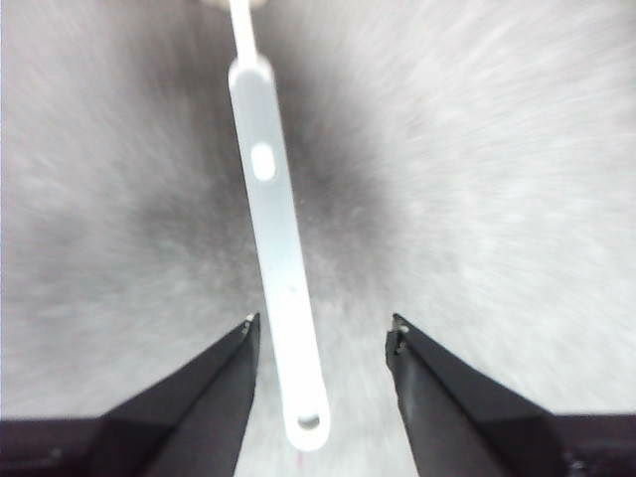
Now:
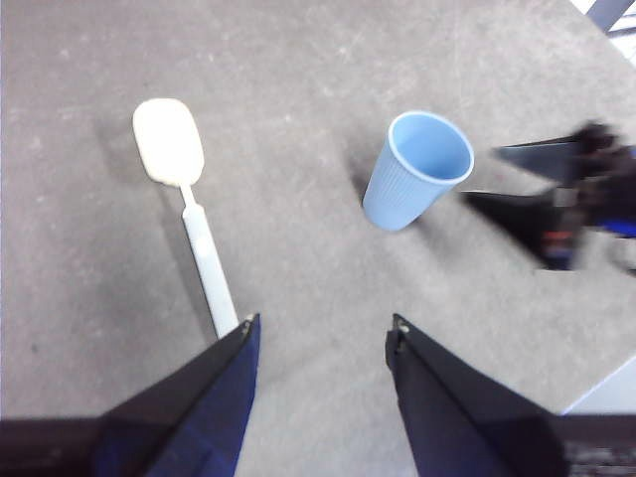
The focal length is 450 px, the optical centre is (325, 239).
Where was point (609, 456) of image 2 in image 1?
on the gripper
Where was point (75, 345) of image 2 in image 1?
[19, 324]
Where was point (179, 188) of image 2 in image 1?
[229, 14]
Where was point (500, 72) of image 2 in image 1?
out of view
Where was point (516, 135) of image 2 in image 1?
out of view
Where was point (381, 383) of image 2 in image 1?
hidden
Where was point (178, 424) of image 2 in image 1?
on the gripper
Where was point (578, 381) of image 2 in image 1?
out of view
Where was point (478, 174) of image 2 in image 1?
out of view
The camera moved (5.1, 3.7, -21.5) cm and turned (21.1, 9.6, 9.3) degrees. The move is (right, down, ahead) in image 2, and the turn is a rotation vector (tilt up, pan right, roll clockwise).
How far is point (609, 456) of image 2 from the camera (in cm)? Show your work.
Same point in image 1: it moves with the camera, so can't triangulate
Depth ~ 5.2 cm
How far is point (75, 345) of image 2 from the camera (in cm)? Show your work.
Same point in image 1: (19, 324)
Lens distortion: small
Without the rotation = (19, 324) rotated by (-21.1, -9.6, -9.3) degrees = (-147, 631)
Shift in y = 631 - 345 = 286 px
Pixels from centre = 631 - 239 = 392 px
Depth = (focal length * move down - pixels from centre * move ahead) / shift = (450 * 3.7 - 392 * (-21.5)) / 286 = (1665 - (-8428)) / 286 = 10093 / 286 = 35.3 cm
